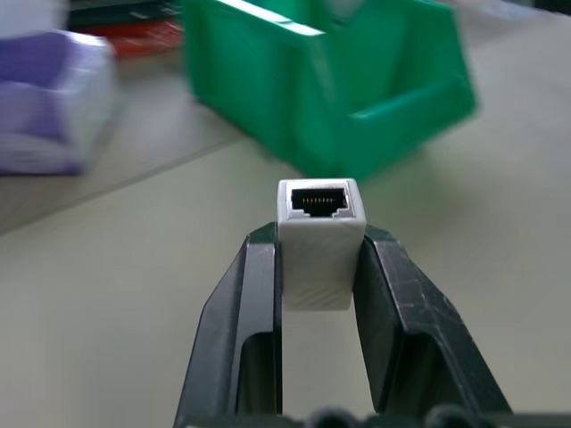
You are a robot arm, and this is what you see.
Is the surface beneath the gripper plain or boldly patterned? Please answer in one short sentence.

The surface is largely plain, without any bold pattern.

From the camera's point of view, is the spot at (202,333) or the spot at (345,280) farther away?

spot at (345,280)

I need the actual distance from the spot at (345,280) to the spot at (290,246), not the on-screen one. (Unit: cm) A rough figure will do. Number only.

2

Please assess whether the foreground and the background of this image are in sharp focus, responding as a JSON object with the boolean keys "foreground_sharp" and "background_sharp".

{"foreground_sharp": true, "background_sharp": false}

Tell me the distance between the camera and the white coupler at (319,240). (Unit: cm) A rough figure will do. Number only.

8

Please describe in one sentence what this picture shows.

The picture shows a dark two-fingered gripper holding a small white block-shaped connector with a socket in its end, above a pale surface with a green bin and a purple and white object blurred in the background.

Tell me the distance from the viewpoint to the spot at (279,45). (Unit: cm) A rough figure will do. Number only.

16

